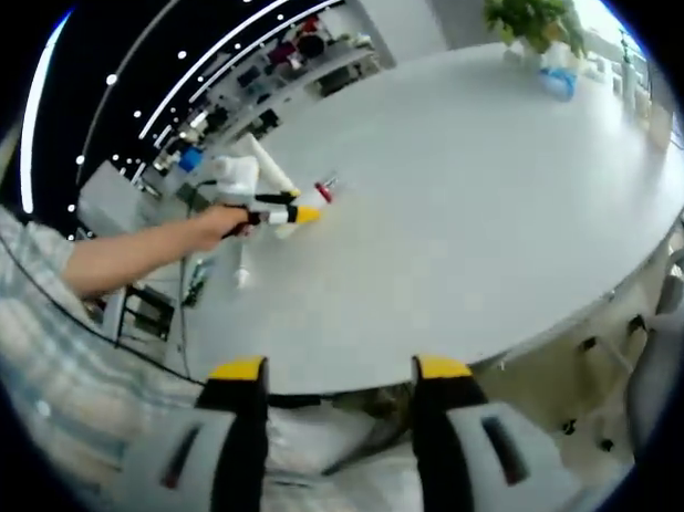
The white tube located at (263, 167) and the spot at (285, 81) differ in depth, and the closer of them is the white tube located at (263, 167).
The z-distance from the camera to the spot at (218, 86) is 12 feet.
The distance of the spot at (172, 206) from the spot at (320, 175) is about 12 feet.
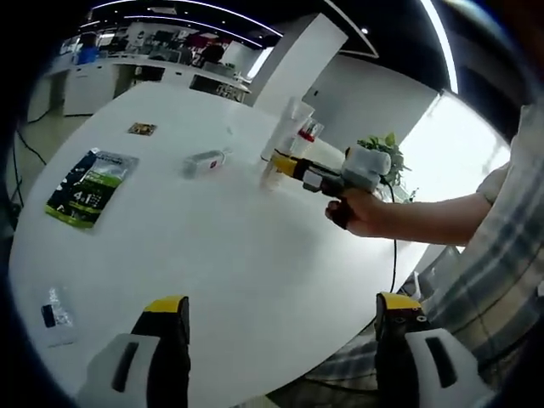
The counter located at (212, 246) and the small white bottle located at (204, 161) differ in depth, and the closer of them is the counter.
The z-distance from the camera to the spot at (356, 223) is 1 foot.
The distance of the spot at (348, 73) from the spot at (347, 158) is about 11 feet.
